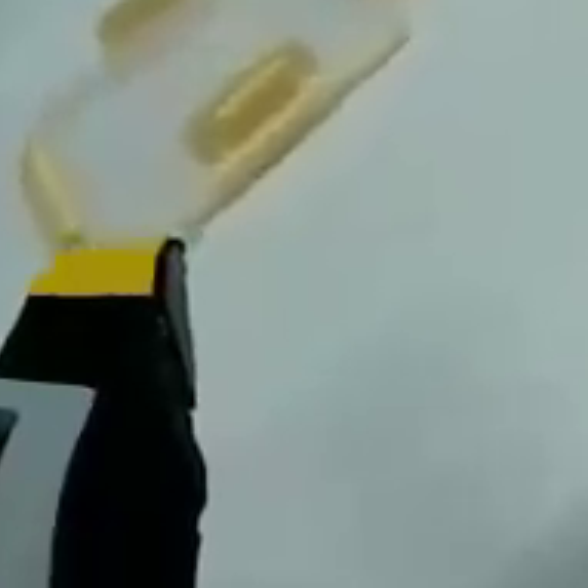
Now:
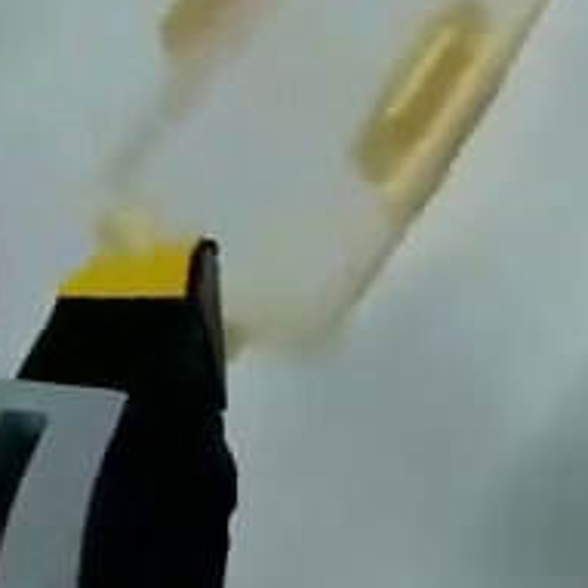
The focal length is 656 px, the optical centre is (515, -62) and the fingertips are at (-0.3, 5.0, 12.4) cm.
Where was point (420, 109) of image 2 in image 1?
[247, 118]
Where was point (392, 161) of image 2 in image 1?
[223, 151]
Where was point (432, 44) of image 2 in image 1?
[262, 70]
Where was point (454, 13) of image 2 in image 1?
[287, 54]
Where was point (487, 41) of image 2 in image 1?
[312, 85]
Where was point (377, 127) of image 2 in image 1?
[208, 122]
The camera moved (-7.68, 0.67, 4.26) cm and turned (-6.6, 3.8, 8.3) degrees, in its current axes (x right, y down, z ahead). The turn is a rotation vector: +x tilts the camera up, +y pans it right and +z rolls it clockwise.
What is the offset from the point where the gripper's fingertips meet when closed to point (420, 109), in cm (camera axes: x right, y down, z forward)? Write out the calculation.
In image 1: (247, 118)
Lens distortion: too large to triangulate
Depth by eye: about 17.3 cm
Right of the camera: about -2.6 cm
Down from the camera: about 4.7 cm
From the fingertips = (right, down, depth) - fingertips = (-2.6, 4.7, 17.3) - (-0.3, 5.0, 12.4) = (-2.3, -0.3, 4.9) cm
Between the fingers? no
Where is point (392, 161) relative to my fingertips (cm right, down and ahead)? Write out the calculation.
In image 1: (223, 151)
Lens distortion: too large to triangulate
Depth by eye: about 16.7 cm
Right of the camera: about -3.3 cm
Down from the camera: about 6.0 cm
From the fingertips = (right, down, depth) - fingertips = (-3.3, 6.0, 16.7) - (-0.3, 5.0, 12.4) = (-3.0, 1.0, 4.3) cm
Between the fingers? no
